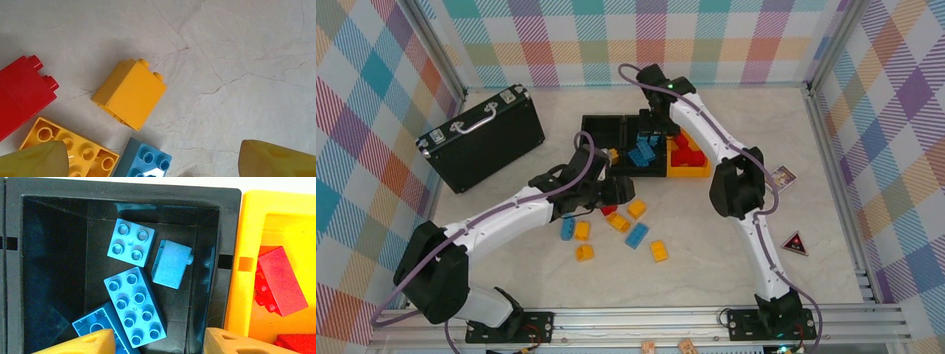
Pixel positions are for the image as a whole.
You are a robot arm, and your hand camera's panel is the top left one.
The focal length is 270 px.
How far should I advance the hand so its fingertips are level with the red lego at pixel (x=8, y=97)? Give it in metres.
0.055
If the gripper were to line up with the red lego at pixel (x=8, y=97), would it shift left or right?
left
